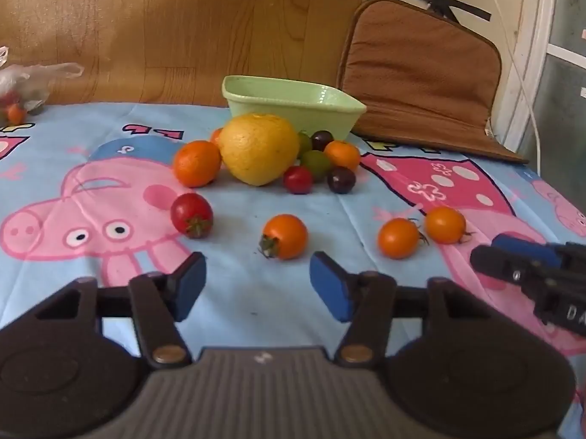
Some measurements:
(1) On a centred gripper, which side is a bumper pad against the orange cherry tomato at (445, 223) least needed, left or right?
Solution: left
(2) Which way should the wrist shift in the image, left or right, to go from hovering above the red tomato at (190, 210) to hovering above the orange cherry tomato at (445, 223)?
Solution: right
(3) To turn away from the cartoon-print cloth at (19, 212), should the wrist camera pan right or left?
Solution: right
(4) If this photo were flipped left-to-right, on which side would the cartoon-print cloth at (19, 212) appear, right or left?
Solution: right
(5) If the items were listed from top to bottom as they appear in the image, would the big yellow fruit at (258, 145) come after the orange cherry tomato at (445, 223)?
Solution: no
